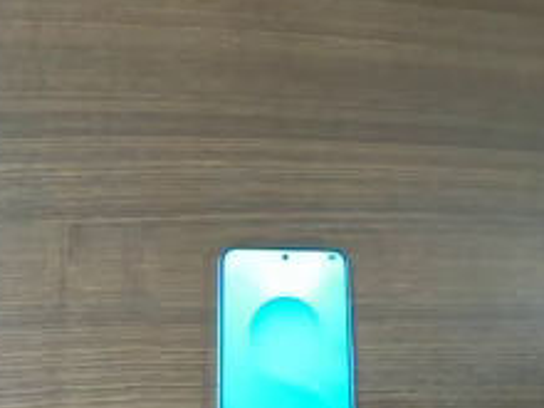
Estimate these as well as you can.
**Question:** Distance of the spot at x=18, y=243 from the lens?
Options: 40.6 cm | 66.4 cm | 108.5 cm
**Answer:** 40.6 cm

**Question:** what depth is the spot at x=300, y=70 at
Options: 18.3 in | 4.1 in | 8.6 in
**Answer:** 18.3 in

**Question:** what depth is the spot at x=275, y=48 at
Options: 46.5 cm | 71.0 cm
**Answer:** 46.5 cm

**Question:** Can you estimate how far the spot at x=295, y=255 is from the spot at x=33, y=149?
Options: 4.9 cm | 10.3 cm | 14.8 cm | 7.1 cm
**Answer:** 14.8 cm

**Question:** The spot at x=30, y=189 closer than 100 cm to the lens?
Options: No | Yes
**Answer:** Yes

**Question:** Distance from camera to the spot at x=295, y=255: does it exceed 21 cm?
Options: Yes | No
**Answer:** Yes

